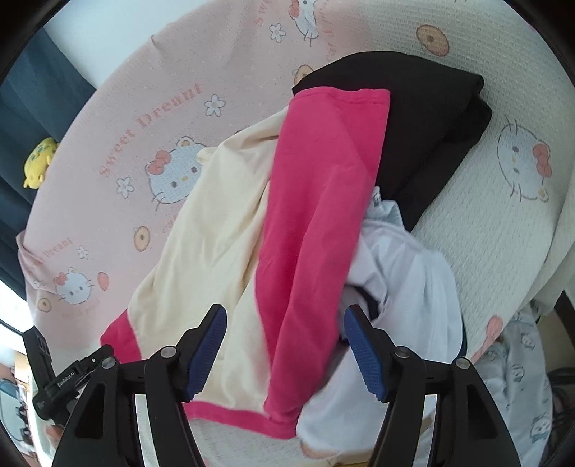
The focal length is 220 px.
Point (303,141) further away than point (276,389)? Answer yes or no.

Yes.

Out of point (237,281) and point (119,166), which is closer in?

point (237,281)

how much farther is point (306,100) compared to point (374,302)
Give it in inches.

2.1

